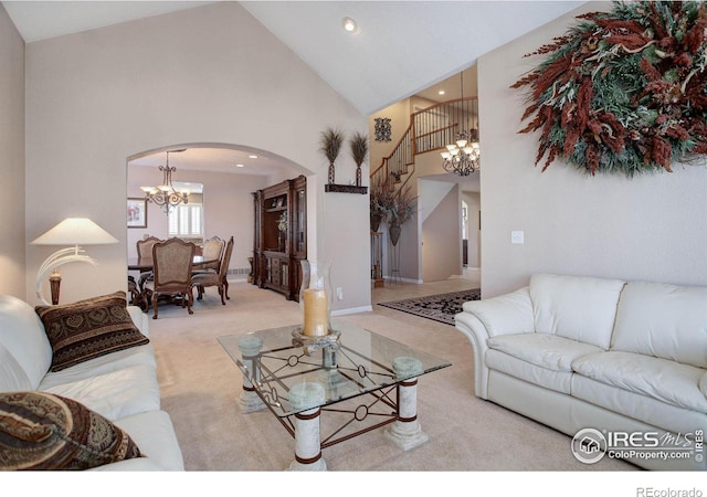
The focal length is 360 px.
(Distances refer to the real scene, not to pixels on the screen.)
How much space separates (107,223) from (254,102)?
2.22 meters

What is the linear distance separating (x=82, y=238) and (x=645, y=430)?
4.10 metres

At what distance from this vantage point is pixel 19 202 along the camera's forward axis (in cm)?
329

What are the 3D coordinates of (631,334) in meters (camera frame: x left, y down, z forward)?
(-1.63, 0.50, 2.11)

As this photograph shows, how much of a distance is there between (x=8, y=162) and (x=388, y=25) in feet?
12.1

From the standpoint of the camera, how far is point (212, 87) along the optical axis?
4.30 meters

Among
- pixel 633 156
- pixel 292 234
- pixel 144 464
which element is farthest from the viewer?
pixel 292 234

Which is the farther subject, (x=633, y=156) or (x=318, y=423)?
(x=633, y=156)

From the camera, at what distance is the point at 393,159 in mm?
9062

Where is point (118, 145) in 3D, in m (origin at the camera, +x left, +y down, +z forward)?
(2.53, -1.11, 3.86)

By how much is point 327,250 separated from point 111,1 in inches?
136

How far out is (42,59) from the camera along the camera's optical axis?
3.52m

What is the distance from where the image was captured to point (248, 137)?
4504mm

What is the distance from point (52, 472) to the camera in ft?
2.46

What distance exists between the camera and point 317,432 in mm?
1660

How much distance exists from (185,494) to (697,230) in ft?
10.0

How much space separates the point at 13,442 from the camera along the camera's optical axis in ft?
2.34

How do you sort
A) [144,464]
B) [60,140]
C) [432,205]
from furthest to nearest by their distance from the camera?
[432,205] > [60,140] > [144,464]

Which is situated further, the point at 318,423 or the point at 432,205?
the point at 432,205

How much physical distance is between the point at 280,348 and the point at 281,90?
3.67 metres

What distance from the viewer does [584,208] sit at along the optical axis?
2.82 meters

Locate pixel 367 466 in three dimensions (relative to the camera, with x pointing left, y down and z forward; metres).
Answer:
(-0.07, 1.07, 1.76)
